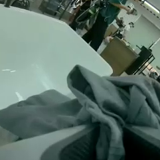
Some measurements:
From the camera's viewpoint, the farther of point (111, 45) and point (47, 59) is point (111, 45).
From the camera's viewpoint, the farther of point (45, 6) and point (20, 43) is point (45, 6).
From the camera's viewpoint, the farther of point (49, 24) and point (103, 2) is point (103, 2).
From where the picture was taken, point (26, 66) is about 83.8 centimeters away.
